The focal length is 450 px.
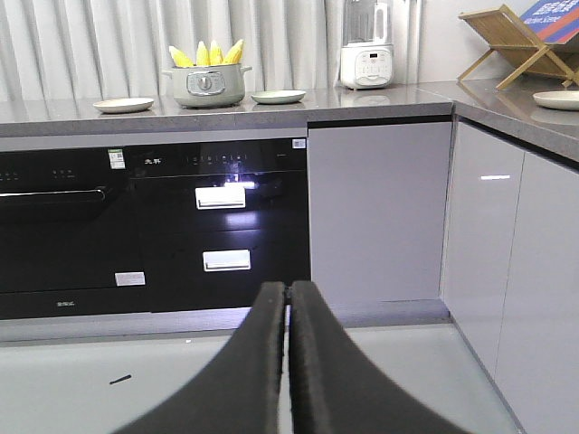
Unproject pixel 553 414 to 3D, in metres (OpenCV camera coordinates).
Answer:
(0.546, 0.443, 0.943)

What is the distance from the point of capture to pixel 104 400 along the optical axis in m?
1.384

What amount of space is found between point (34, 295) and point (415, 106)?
1.451m

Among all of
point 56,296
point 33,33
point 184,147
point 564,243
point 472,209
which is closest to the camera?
point 564,243

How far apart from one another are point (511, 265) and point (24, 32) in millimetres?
2040

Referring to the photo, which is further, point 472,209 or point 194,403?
point 472,209

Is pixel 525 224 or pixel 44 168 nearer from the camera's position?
pixel 525 224

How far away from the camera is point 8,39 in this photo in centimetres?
194.8

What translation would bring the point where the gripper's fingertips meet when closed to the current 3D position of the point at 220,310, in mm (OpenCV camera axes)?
(-262, 369, 1538)

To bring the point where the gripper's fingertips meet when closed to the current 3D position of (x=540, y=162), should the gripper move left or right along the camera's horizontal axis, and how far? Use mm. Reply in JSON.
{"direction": "right", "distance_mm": 520}

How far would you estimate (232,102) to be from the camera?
1.523 meters

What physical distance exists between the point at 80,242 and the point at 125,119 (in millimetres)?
465

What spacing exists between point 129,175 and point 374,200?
811 millimetres

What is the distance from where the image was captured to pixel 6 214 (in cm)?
148.8

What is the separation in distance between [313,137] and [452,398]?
2.896 feet

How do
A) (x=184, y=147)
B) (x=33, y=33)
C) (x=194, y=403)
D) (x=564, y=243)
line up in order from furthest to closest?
(x=33, y=33) → (x=184, y=147) → (x=564, y=243) → (x=194, y=403)

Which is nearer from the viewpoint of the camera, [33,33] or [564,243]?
[564,243]

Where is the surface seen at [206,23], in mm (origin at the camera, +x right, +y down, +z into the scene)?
(-359, -765, 1914)

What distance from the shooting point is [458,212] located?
1.435 meters

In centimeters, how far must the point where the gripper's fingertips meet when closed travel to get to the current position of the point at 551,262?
96.3

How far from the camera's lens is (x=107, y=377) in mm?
1483

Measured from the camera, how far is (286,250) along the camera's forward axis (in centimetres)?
157.9

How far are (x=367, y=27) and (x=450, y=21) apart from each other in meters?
0.367

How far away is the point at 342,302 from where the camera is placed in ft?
5.453

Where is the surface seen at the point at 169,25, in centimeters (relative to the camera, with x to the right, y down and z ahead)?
(-51.3, -74.9, 190.3)

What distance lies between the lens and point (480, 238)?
1.275 metres

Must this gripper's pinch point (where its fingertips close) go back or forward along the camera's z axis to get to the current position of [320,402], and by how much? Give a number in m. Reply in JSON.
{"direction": "back", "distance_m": 0.054}
